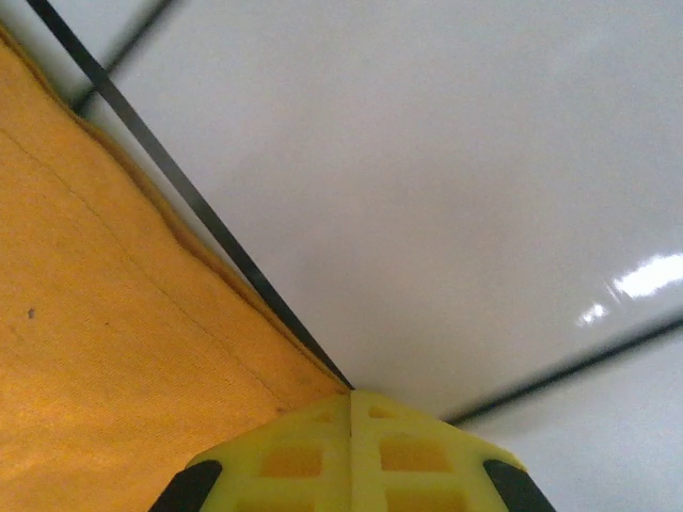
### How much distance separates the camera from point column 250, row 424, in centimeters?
The camera is 9.8 cm from point column 250, row 424.

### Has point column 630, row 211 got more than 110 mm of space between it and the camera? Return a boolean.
false

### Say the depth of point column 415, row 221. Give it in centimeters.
Maybe 7.8 cm.

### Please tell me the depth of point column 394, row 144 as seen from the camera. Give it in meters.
Estimated at 0.075 m.

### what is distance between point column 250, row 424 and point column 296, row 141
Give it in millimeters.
Straight line: 65 mm.

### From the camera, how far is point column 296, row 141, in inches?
Estimated at 3.1 in.

